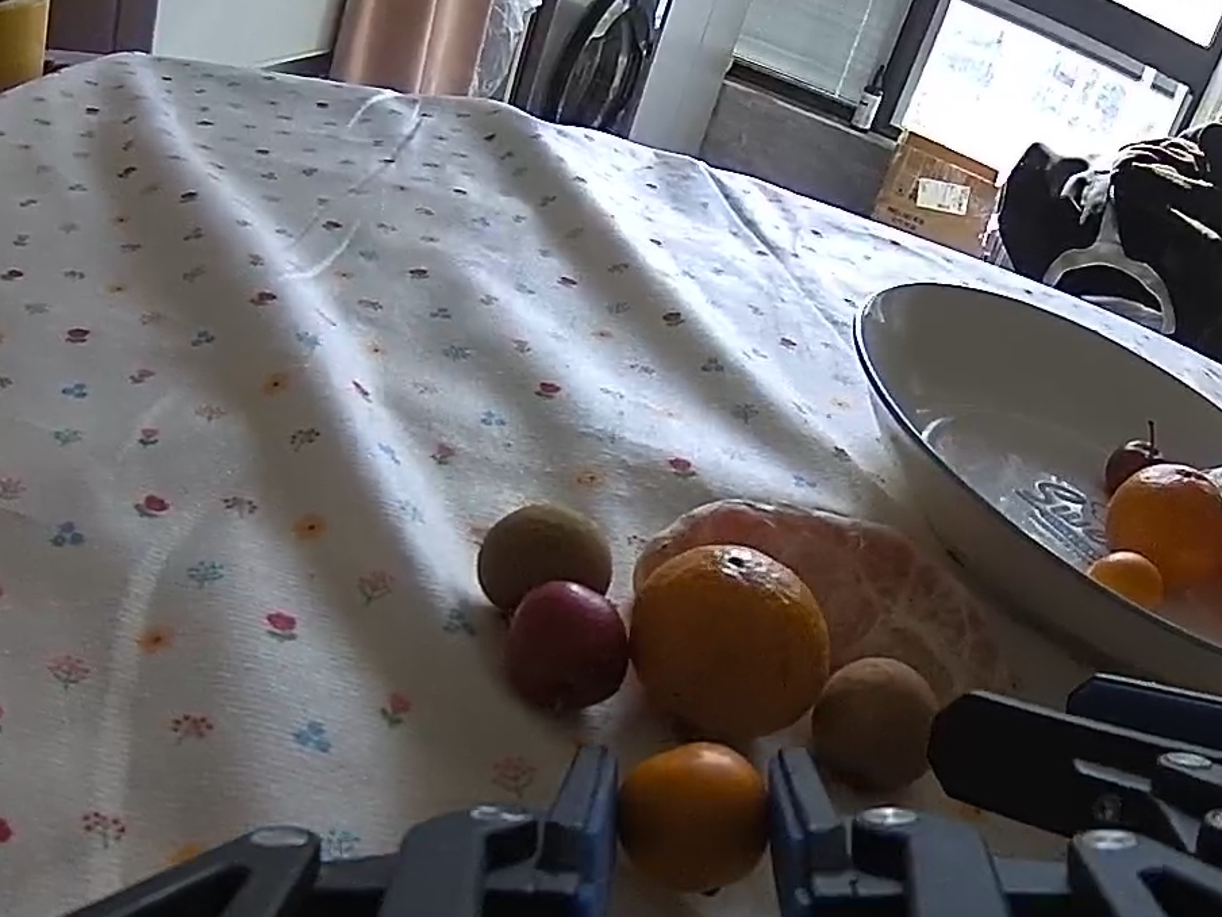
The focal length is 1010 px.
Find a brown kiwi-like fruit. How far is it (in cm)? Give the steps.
Location: (546, 543)
Endpoints: (478, 568), (606, 540)
Size in the image = sqrt((606 - 478)^2 + (568 - 540)^2) = 131 px
Actual size ≈ 2.7 cm
Depth = focal length * actual size / size in the image = 1010 * 2.7 / 131 = 20.8 cm
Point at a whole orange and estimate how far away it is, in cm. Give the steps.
Location: (726, 629)
Endpoints: (642, 681), (814, 602)
Size in the image = sqrt((814 - 642)^2 + (681 - 602)^2) = 189 px
Actual size ≈ 3.6 cm
Depth = focal length * actual size / size in the image = 1010 * 3.6 / 189 = 19.2 cm
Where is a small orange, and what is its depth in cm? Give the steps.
Location: (690, 805)
Endpoints: (692, 743), (692, 890)
Size in the image = 890 - 743 = 147 px
Actual size ≈ 2.1 cm
Depth = focal length * actual size / size in the image = 1010 * 2.1 / 147 = 14.4 cm
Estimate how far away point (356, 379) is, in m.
0.256
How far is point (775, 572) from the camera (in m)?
0.195
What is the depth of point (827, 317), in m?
0.406
